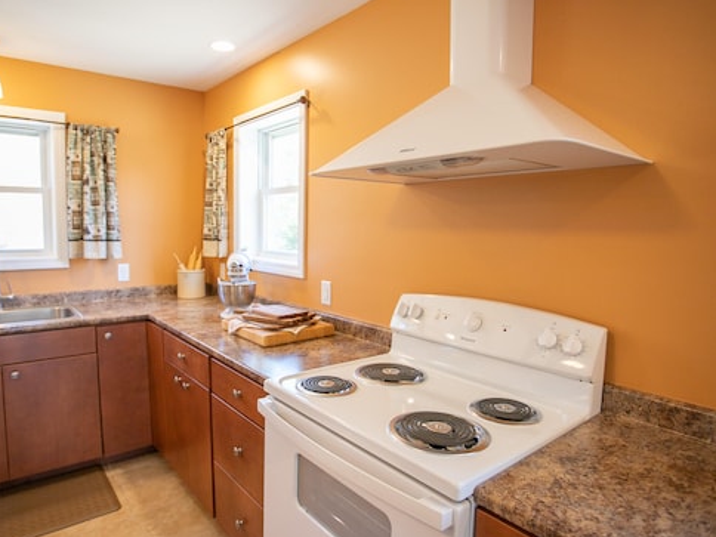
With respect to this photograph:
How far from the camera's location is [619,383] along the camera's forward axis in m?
1.32

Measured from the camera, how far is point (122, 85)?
2.89 meters

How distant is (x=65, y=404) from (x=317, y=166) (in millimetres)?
1834

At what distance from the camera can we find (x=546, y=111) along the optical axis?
1.13m

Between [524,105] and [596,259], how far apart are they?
515 mm

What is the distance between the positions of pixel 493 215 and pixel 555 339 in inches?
18.3

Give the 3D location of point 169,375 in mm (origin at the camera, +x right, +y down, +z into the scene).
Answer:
(-987, 555, 2296)

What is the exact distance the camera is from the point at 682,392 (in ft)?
3.99

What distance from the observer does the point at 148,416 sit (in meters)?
2.59

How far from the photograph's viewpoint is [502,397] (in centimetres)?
143

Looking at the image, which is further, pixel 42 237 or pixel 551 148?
pixel 42 237

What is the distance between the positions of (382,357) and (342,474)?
712 mm

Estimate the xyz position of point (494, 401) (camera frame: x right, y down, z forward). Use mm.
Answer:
(390, 386, 1360)

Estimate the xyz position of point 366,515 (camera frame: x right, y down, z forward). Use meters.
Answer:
(0.02, 0.62, 1.14)

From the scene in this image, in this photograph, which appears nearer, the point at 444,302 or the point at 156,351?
the point at 444,302

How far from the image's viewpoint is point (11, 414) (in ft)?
7.06

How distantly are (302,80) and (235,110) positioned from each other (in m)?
0.75

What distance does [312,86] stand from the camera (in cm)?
229

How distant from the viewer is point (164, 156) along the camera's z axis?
312cm

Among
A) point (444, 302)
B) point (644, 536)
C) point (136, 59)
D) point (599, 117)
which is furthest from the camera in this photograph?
point (136, 59)

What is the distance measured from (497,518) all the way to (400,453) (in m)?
0.23

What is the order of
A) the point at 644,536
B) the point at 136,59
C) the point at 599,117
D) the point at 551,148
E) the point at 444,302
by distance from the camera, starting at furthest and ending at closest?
the point at 136,59, the point at 444,302, the point at 599,117, the point at 551,148, the point at 644,536

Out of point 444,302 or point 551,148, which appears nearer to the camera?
point 551,148
